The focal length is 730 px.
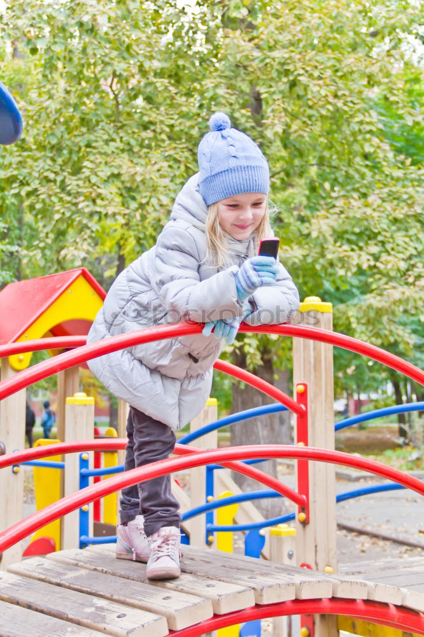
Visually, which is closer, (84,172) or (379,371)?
(84,172)

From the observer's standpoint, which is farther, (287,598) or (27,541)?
(27,541)

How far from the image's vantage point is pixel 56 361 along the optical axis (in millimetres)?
1737

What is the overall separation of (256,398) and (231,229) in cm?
615

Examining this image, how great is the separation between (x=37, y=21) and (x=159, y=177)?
1885mm

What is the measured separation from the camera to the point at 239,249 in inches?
83.2

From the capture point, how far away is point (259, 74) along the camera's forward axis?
7.07 meters

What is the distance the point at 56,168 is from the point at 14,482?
12.2 ft

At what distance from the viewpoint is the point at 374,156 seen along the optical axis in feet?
25.5

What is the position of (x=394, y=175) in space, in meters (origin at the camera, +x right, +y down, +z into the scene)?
(1.87, -1.47, 7.53)

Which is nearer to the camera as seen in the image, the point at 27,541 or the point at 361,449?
the point at 27,541

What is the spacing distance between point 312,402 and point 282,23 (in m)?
5.42

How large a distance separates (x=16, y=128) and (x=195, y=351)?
2.53 ft

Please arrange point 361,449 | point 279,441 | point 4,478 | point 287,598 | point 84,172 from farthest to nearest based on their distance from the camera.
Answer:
point 361,449, point 279,441, point 84,172, point 4,478, point 287,598

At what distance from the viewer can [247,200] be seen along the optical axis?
2.08 metres

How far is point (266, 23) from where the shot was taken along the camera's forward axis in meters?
7.07

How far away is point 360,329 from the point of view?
22.3 feet

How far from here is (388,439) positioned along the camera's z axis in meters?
20.5

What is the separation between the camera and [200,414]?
441cm

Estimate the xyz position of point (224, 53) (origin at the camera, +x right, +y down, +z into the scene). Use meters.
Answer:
(0.12, -2.57, 7.12)

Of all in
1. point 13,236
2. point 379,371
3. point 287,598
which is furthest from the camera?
point 379,371

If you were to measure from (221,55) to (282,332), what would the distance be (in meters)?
5.72

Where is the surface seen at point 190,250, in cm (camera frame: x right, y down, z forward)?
(-6, -19, 201)
